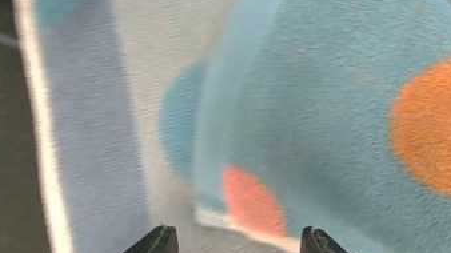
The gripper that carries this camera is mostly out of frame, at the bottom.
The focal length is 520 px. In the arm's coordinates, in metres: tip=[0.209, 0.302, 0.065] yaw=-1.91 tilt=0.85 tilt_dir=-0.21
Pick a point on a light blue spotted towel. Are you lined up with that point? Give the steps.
Light blue spotted towel: at (408, 60)
Spot straight below the gripper: (251, 232)
Offset right in the picture ≈ 0.050 m
Offset up in the picture ≈ 0.055 m
Picture right, in the arm's axes = (cos(yaw), sin(yaw)) = (cos(-1.91), sin(-1.91)) = (-0.333, -0.943)
Picture up, in the arm's axes = (-sin(yaw), cos(yaw)) = (0.943, -0.333)
Move = offset right × picture right + offset up × picture up = 0.050 × (-0.333, -0.943) + 0.055 × (0.943, -0.333) = (0.035, -0.065) m
Goal = tip + move = (0.209, 0.302) + (0.035, -0.065) = (0.244, 0.237) m
Length of the move = √(0.035² + (-0.065)²) = 0.074 m
Lined up (within 0.02 m)? 0.074 ≥ 0.02, so no
